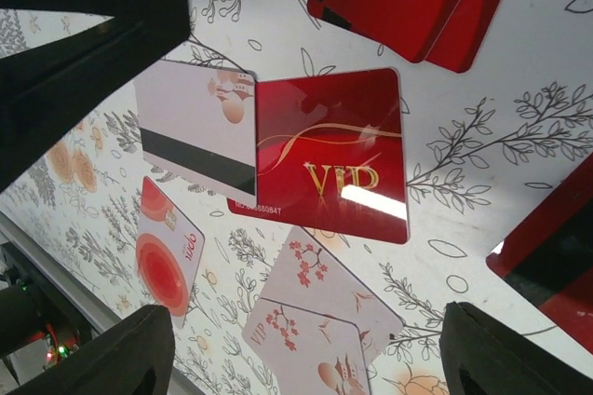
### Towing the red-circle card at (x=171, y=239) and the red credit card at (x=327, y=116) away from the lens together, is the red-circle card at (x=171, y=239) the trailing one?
no

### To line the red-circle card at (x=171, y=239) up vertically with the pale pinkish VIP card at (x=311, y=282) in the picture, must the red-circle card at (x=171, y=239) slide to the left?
no

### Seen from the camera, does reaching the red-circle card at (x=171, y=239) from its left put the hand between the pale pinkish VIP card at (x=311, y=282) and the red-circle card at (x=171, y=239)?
no

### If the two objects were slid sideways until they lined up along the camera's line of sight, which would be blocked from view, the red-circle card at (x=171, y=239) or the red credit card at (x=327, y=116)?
the red-circle card

